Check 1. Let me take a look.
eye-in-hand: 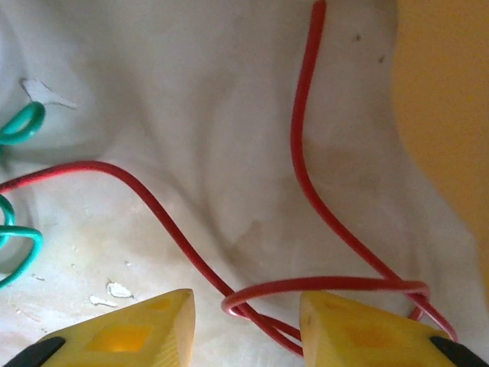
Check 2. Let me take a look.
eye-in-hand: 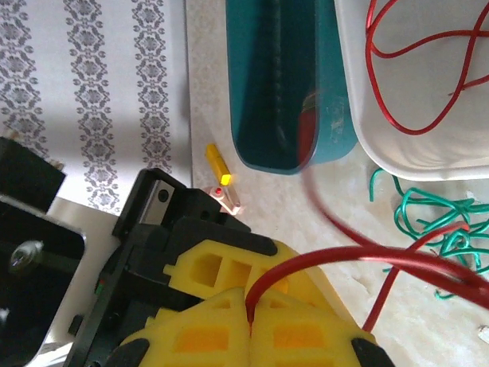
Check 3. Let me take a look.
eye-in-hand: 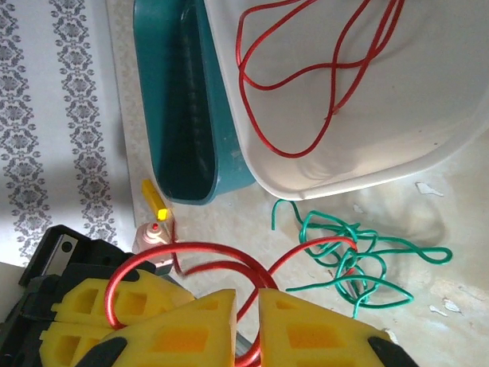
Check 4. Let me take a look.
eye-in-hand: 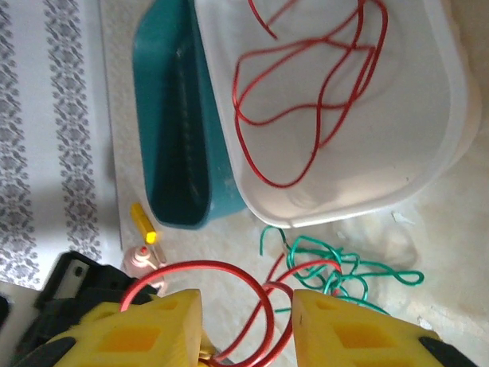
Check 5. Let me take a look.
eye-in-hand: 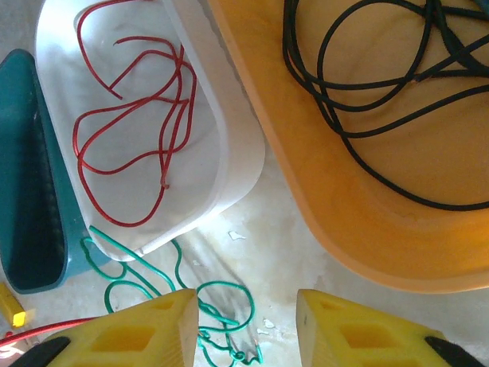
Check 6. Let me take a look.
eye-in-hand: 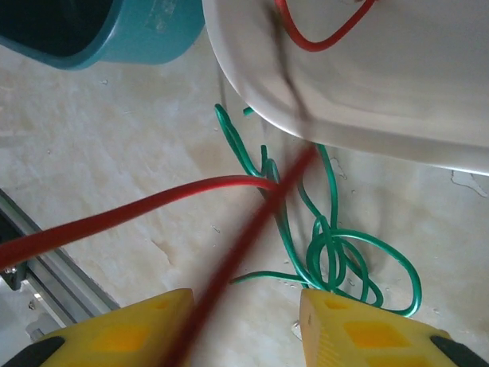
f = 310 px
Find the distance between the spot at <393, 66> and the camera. 12.9 cm
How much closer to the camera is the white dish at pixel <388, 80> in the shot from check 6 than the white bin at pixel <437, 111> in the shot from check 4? 5.4 cm
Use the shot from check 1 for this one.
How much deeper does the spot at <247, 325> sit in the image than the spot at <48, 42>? 3.3 cm
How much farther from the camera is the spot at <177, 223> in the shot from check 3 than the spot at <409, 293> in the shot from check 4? 31.8 cm
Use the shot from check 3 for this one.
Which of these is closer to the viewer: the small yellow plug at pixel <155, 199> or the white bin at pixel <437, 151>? the white bin
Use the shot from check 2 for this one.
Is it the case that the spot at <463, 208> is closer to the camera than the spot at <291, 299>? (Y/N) N
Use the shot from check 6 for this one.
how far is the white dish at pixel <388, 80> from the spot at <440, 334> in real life 10.1 cm
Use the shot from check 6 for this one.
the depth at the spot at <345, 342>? 6.2 cm
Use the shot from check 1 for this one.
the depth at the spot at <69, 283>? 11.7 cm
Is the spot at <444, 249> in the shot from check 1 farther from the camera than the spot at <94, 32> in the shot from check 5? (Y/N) N
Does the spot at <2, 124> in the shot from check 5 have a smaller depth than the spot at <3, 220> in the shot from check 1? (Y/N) N
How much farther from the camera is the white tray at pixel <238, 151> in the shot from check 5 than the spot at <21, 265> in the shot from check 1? 6.3 cm
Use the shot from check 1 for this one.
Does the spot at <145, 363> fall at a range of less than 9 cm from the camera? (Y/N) Y
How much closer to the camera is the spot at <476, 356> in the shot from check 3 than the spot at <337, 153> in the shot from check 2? 10.1 cm
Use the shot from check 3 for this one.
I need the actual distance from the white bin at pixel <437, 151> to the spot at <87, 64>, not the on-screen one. 78.6 cm
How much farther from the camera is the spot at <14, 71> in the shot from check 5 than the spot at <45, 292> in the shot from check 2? 23.9 cm
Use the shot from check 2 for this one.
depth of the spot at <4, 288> 8.2 cm
